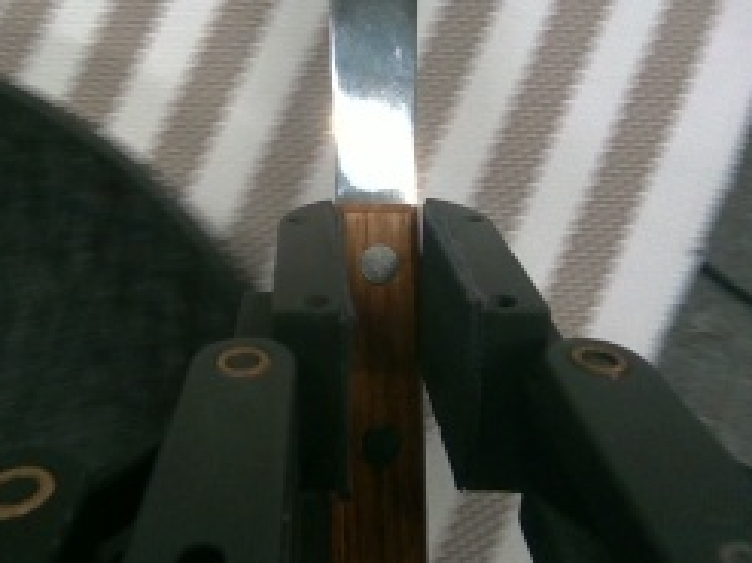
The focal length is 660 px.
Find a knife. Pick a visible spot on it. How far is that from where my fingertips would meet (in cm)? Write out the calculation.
Where the fingertips would meet: pixel (370, 257), depth ~ 11.2 cm
Knife: pixel (376, 65), depth ~ 9.6 cm
Ahead = object depth - fingertip depth = 9.6 - 11.2 = -1.6 cm
Right of the fingertips ~ 0.0 cm
Down from the fingertips ~ -2.9 cm
Distance = sqrt(ahead**2 + right**2 + down**2) = sqrt((-1.6)**2 + 0.0**2 + (-2.9)**2) = 3.3 cm
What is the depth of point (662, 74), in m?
0.145
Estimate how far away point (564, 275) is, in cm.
14.2
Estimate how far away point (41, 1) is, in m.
0.148
